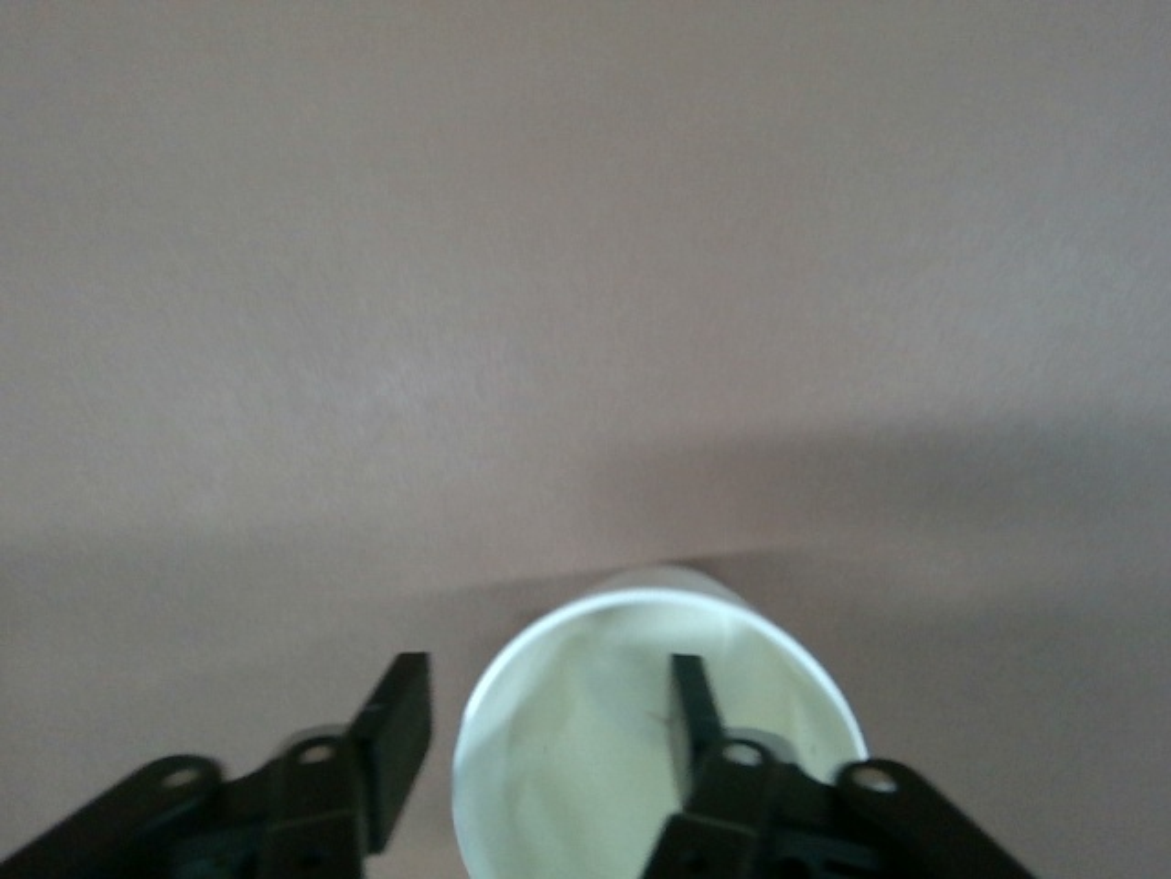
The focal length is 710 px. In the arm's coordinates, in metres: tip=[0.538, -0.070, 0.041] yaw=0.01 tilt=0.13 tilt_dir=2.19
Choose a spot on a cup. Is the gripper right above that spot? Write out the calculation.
Cup: pixel (562, 777)
Going straight down, the gripper lands at: (556, 690)
Error right in the picture ~ 0.003 m
Error up in the picture ~ -0.018 m
Picture right, in the arm's axes = (cos(yaw), sin(yaw)) = (cos(0.01), sin(0.01)) = (1.000, 0.010)
Picture up, in the arm's axes = (-sin(yaw), cos(yaw)) = (-0.010, 1.000)
Move = error right * picture right + error up * picture up = 0.003 * (1.000, 0.010) + (-0.018) * (-0.010, 1.000) = (0.003, -0.018) m
Target = tip + move = (0.538, -0.070) + (0.003, -0.018) = (0.541, -0.088) m
Length of the move = sqrt(0.003**2 + (-0.018)**2) = 0.018 m
Lined up (within 0.02 m)? 0.018 < 0.02, so yes
